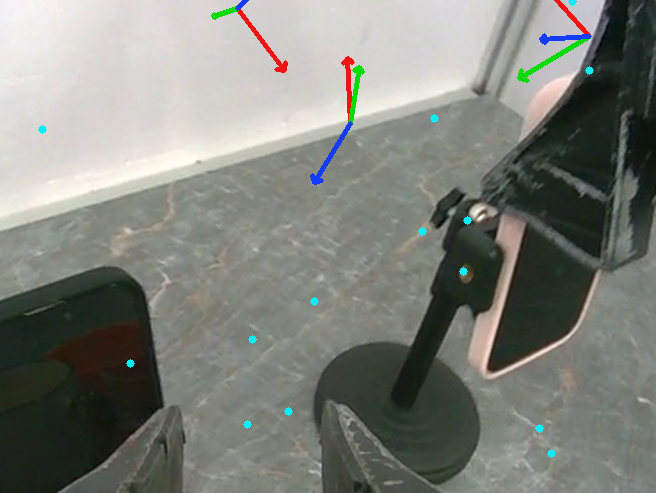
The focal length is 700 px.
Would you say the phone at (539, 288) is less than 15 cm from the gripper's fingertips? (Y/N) N.
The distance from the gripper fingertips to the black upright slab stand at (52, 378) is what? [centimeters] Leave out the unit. 12.5
